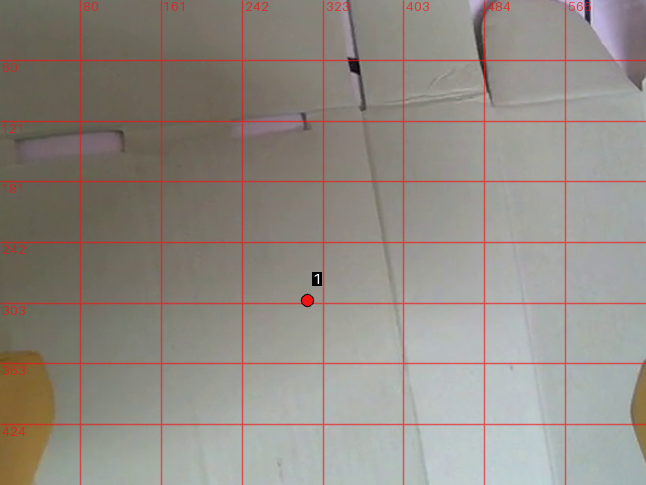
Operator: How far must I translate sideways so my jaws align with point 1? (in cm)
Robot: left by 0.8 cm
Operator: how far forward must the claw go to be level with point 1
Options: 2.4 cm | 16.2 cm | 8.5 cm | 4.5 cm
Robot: 4.5 cm
